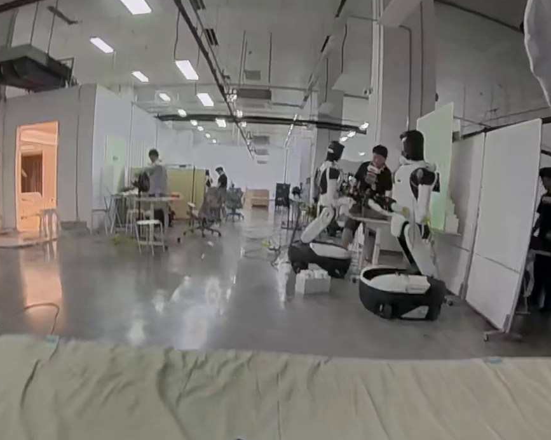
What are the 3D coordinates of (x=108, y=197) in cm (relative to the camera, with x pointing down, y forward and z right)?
(-57.2, 673.4, -325.9)

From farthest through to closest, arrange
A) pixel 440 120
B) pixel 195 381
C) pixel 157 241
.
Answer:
1. pixel 157 241
2. pixel 440 120
3. pixel 195 381

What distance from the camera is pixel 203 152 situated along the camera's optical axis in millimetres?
7342

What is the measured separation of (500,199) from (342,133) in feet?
16.113

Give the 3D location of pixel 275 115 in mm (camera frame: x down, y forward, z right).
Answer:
(-2268, 7735, 22)

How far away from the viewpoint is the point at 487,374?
2.955 ft

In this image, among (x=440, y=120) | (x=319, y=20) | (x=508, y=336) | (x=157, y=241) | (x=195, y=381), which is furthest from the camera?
(x=319, y=20)

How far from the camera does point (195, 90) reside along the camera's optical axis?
7.723 metres

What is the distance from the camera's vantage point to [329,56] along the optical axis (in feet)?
23.656

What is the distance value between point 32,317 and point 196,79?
6695 mm

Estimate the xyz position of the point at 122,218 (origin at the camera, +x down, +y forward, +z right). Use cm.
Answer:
(-12.4, 636.2, -280.3)

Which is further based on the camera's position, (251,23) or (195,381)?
(251,23)

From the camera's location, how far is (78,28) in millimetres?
6022

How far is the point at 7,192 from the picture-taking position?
6.056m

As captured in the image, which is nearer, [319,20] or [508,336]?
[508,336]

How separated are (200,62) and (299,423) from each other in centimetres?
777.5

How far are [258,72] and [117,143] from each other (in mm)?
3426

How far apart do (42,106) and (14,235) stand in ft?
8.753

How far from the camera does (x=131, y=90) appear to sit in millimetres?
7435

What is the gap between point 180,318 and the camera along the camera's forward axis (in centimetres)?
255.3

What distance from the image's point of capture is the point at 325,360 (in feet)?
3.107

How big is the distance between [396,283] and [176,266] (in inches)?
100.58

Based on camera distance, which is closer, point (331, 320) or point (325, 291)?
point (331, 320)
